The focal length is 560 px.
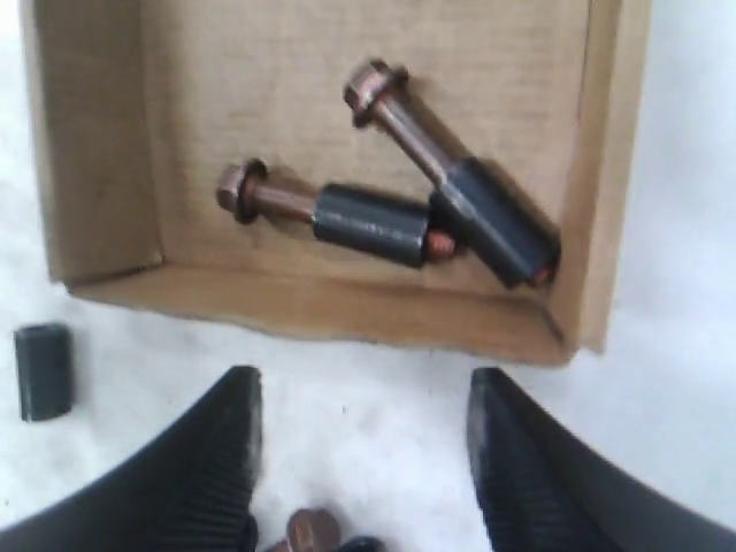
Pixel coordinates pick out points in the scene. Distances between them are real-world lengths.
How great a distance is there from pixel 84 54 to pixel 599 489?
0.179m

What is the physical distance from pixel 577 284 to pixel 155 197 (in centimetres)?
14.7

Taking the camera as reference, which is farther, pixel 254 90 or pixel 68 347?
pixel 68 347

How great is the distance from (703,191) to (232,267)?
0.149 metres

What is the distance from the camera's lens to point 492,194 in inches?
6.33

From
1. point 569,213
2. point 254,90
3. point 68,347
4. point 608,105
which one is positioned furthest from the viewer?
point 68,347

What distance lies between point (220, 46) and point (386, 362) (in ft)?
0.390

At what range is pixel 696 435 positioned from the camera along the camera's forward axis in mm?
167

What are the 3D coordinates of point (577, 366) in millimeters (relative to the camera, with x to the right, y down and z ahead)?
(64, 35, 173)

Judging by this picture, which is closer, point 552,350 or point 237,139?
point 552,350

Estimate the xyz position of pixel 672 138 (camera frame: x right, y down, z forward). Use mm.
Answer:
(82, -30, 154)

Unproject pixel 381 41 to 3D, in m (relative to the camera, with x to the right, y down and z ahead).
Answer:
(0.004, -0.063, 0.172)

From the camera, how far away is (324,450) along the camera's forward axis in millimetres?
204

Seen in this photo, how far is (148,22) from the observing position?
194 mm

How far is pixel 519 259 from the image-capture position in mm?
159

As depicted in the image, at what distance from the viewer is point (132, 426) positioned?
227mm

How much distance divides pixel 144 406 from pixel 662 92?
209 mm

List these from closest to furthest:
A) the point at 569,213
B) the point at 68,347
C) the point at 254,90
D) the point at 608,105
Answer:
the point at 608,105 < the point at 569,213 < the point at 254,90 < the point at 68,347

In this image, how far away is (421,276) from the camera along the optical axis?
0.183 metres

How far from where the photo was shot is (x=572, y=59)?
0.511 feet

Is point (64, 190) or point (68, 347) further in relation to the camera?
point (68, 347)

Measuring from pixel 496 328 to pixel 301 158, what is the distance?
8.3cm

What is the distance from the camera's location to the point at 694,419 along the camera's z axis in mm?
166
